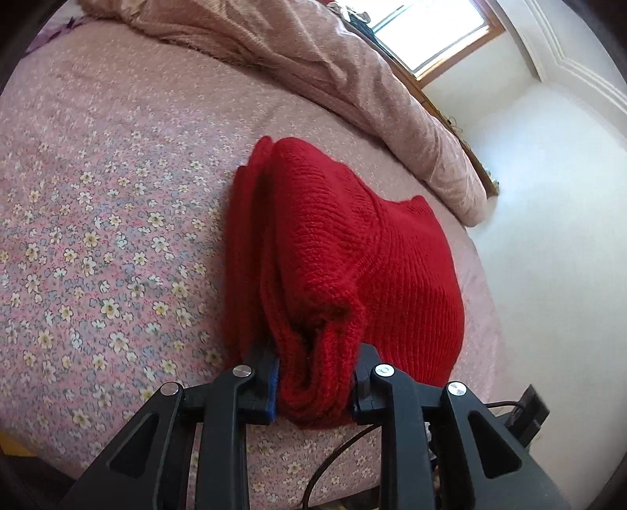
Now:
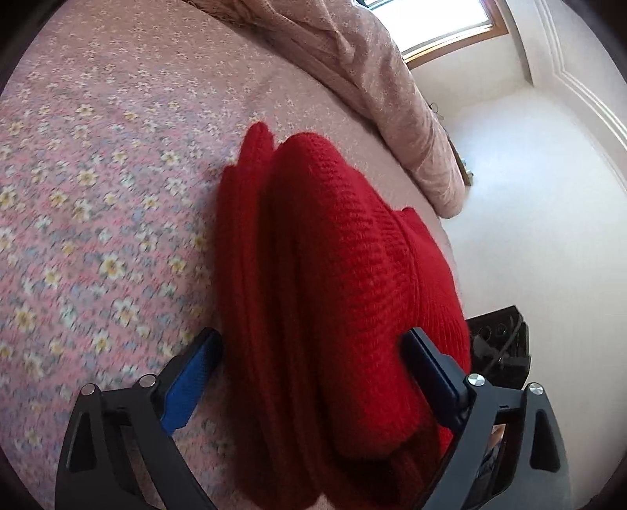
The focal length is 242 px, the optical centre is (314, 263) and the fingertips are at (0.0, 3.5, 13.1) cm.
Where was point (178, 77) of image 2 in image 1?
[200, 113]
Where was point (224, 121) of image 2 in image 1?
[236, 143]
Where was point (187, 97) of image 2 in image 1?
[208, 126]
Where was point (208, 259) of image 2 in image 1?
[220, 224]
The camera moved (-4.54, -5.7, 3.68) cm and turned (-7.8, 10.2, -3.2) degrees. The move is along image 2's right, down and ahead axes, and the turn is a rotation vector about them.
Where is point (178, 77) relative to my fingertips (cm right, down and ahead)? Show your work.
Same point in image 1: (200, 113)
Lens distortion: too large to triangulate
Depth ≈ 13.6 cm
Right of the camera ≈ -11.7 cm
Down from the camera ≈ -16.0 cm
Offset = (right, down, depth) − fingertips = (-11.7, -16.0, 13.6) − (0.0, 3.5, 13.1) = (-11.7, -19.5, 0.5) cm
Between the fingers? no
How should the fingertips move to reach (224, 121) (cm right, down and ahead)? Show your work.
Same point in image 1: (236, 143)
Lens distortion: large, but it mostly cancels out here
With the camera's turn undone = (236, 143) rotated by (7.8, -10.2, 3.2) degrees = (185, 80)
Disparity in y = 80 − 121 = -41 px
Pixels from centre = 80 − 263 = -183 px
Depth = (focal length × move down − pixels from centre × move ahead) ÷ disparity = (242 × (-5.7) − (-183) × 3.68) ÷ (-41) = (-1379.4 − (-673.44)) ÷ (-41) = -705.96 ÷ (-41) = 17.2 cm
Right of the camera ≈ -7.7 cm
Down from the camera ≈ -12.2 cm
Offset = (right, down, depth) − fingertips = (-7.7, -12.2, 17.2) − (0.0, 3.5, 13.1) = (-7.7, -15.7, 4.1) cm
Between the fingers? no
